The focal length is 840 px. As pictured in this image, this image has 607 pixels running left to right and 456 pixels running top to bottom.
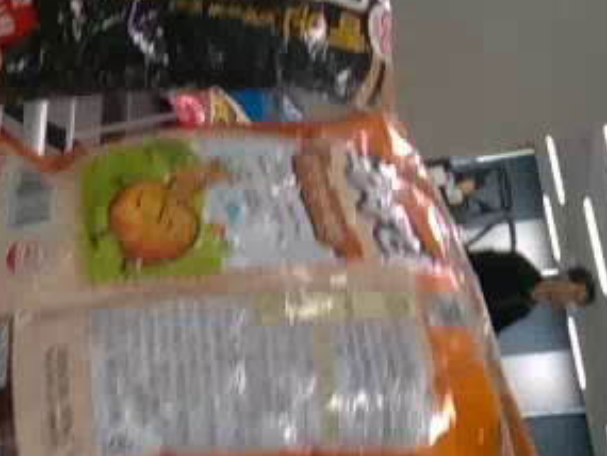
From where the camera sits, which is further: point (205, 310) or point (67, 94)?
point (67, 94)

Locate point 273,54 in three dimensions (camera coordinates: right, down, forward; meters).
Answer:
(-0.014, -0.075, 0.365)

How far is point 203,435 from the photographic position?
0.27m

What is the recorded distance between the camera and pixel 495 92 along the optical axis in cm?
216.9

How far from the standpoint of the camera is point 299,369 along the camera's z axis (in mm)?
281

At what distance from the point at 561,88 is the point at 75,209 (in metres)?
2.02

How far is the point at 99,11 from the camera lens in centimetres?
34.2

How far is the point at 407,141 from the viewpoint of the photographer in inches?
14.79

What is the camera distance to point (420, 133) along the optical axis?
2.31 metres

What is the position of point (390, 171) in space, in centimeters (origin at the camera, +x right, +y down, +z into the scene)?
(3.4, -2.3, 34.8)

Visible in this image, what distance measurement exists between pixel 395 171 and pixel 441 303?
0.211 feet

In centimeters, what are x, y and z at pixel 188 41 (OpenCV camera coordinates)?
(-4.9, -7.9, 35.4)

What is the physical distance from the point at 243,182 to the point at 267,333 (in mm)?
62

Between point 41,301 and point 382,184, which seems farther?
point 382,184

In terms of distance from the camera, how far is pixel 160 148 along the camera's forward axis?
32.0cm

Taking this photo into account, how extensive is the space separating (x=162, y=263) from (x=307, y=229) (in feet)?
0.18

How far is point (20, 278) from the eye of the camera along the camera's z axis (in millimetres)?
277

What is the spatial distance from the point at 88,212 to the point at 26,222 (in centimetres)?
2.2

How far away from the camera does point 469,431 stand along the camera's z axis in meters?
0.29

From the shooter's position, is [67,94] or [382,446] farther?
[67,94]
